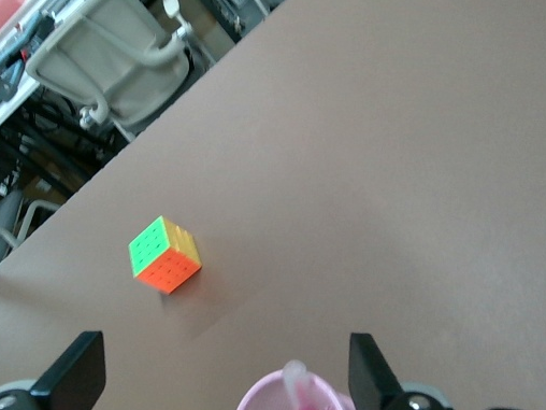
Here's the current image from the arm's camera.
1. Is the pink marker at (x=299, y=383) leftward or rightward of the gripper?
Right.
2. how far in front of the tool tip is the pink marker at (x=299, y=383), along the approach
0.097 metres.
